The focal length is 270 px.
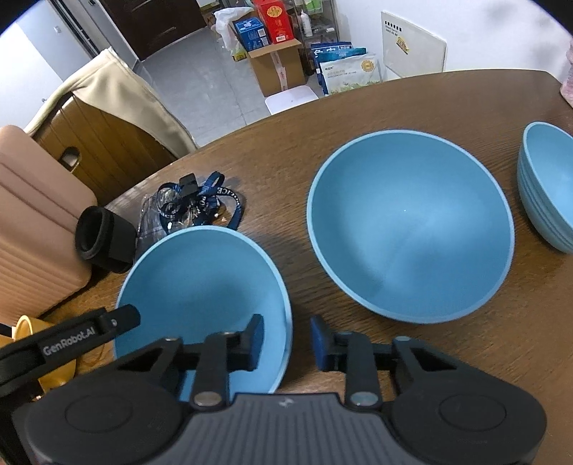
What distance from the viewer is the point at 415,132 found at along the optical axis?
0.18 meters

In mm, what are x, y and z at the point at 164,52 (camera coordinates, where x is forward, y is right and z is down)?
(2747, -1831, -3034)

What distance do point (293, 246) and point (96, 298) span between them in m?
0.27

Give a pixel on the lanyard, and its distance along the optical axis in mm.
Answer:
(203, 200), 263 mm

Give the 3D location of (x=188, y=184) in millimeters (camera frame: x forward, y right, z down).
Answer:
(282, -114, -84)

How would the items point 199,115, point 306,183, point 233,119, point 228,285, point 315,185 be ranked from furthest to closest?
point 199,115 > point 233,119 > point 306,183 > point 228,285 > point 315,185

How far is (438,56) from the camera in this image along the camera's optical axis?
2.184 ft

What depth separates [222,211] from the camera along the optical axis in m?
0.28

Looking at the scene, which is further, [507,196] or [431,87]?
[431,87]

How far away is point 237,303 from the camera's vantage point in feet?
0.65

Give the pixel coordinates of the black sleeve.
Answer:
(103, 236)

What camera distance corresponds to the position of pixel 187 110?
5.714 ft

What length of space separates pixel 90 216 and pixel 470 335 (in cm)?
41.7

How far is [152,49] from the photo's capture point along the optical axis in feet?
9.20

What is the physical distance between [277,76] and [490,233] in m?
1.70

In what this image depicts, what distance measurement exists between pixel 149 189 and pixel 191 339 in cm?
24.1

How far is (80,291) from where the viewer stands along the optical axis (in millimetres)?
299

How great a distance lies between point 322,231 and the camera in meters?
0.18

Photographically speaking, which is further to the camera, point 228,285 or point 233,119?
point 233,119
